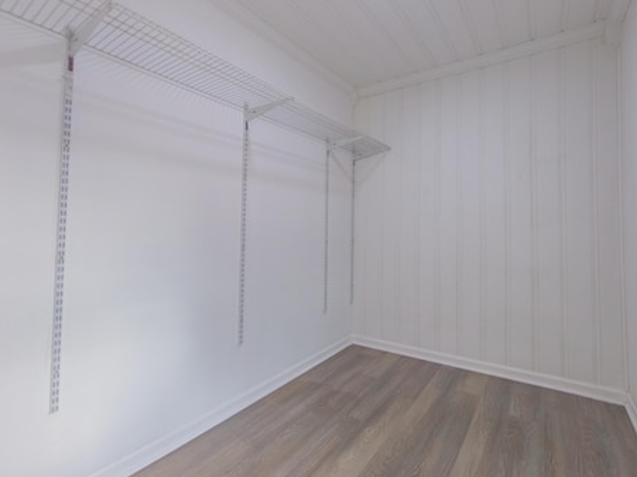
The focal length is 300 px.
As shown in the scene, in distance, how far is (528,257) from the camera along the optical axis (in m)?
1.91

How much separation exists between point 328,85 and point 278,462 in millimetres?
2524

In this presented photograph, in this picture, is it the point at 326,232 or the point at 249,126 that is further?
the point at 326,232

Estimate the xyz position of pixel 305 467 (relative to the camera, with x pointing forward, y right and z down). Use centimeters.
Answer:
(143, -3, 101)

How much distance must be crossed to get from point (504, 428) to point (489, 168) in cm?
165

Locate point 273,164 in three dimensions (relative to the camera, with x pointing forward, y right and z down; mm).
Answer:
(2072, -273, -507)

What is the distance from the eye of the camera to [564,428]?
4.82 feet

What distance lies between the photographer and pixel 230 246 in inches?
72.7

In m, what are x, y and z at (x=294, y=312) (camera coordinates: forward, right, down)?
(2.26, -0.14, 0.52)

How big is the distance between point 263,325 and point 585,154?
236cm

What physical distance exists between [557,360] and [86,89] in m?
2.90

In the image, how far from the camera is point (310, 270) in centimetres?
238

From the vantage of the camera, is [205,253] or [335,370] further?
[335,370]

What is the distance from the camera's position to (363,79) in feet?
8.32

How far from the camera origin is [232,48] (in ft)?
5.86

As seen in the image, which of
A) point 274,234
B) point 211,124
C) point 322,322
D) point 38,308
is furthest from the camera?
point 322,322

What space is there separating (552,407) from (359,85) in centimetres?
281

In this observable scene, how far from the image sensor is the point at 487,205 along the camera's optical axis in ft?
6.75

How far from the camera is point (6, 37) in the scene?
1.15 m

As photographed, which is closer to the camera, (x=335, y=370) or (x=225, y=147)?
(x=225, y=147)

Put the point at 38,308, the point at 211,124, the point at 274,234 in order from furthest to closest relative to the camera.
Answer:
the point at 274,234
the point at 211,124
the point at 38,308

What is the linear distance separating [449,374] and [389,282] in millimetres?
844

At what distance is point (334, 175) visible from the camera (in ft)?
8.48
